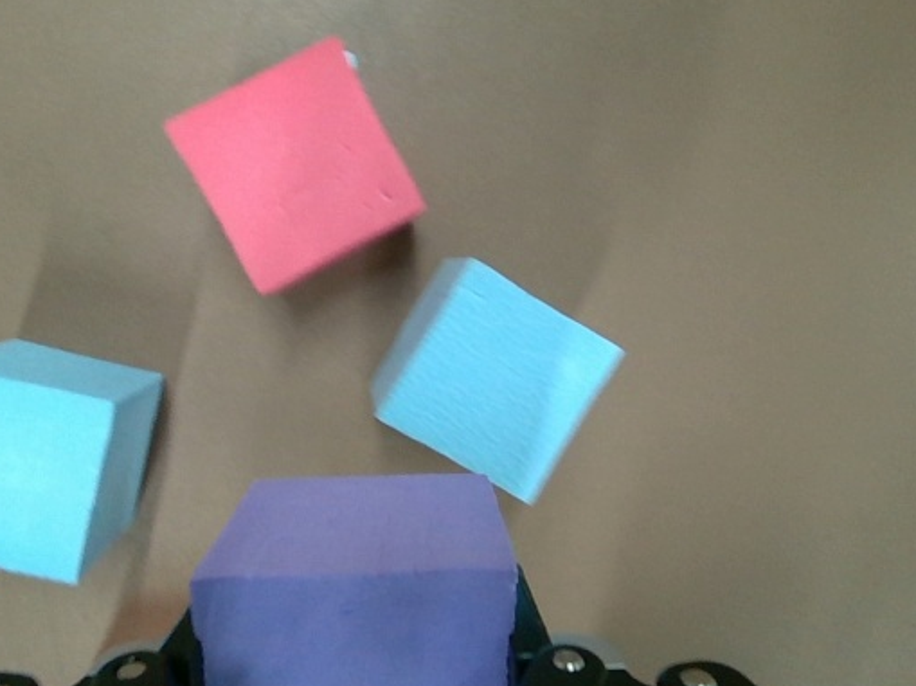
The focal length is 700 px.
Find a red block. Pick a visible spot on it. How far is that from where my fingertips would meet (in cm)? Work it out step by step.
Where the fingertips would meet: pixel (366, 595), depth ≈ 16.4 cm
Red block: pixel (294, 162), depth ≈ 21.5 cm
Forward = object depth - fingertip depth = 21.5 - 16.4 = 5.1 cm
Right of the fingertips ≈ -2.6 cm
Down from the fingertips ≈ -11.5 cm
Total distance = sqrt(forward^2 + right^2 + down^2) = sqrt(5.1^2 + (-2.6)^2 + (-11.5)^2) = 12.8 cm
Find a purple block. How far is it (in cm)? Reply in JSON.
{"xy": [351, 627], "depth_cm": 12.4}
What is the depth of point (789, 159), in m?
0.285
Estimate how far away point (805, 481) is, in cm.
30.1
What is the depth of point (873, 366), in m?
0.298
